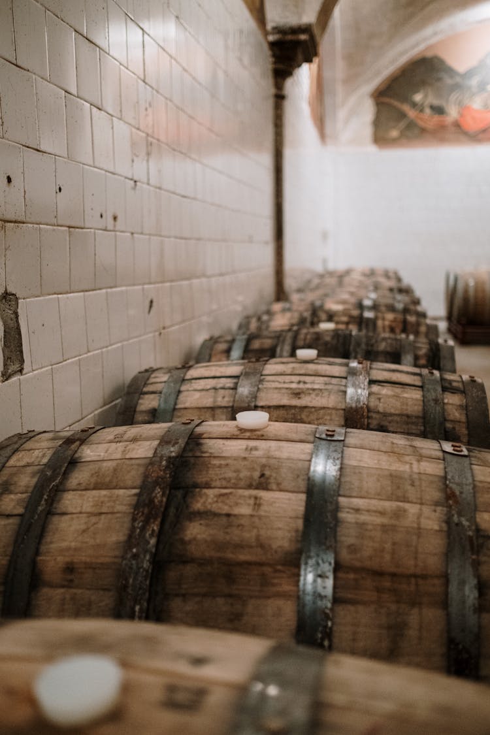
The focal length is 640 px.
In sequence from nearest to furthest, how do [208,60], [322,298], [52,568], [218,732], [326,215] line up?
[218,732] < [52,568] < [208,60] < [322,298] < [326,215]

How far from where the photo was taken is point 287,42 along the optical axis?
6305 millimetres

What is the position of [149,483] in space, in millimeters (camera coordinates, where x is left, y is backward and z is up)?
(242, -1636, -296)

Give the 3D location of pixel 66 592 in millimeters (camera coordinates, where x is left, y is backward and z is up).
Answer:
(421, -1515, -530)

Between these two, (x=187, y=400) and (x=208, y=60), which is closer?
(x=187, y=400)

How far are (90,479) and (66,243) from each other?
1.15 meters

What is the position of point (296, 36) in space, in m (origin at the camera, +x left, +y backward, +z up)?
(-0.50, -6.23, 3.21)

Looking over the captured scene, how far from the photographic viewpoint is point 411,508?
1.55 meters

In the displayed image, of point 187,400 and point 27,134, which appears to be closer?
point 27,134

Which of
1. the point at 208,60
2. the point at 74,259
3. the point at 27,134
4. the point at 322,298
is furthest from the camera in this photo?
the point at 322,298

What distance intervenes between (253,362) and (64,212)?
1029mm

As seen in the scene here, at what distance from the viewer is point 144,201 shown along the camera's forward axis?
3273 millimetres

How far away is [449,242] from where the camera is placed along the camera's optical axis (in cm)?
1384

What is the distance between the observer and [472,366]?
8.09m

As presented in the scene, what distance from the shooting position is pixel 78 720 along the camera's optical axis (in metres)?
0.77

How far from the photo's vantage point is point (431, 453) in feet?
5.78

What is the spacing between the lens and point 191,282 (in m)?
4.13

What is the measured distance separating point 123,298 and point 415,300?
416 cm

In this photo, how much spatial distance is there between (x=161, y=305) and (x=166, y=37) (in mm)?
1438

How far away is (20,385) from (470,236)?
43.0 ft

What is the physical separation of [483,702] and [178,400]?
2.04 m

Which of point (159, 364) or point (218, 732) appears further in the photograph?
point (159, 364)

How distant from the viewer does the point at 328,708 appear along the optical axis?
804mm
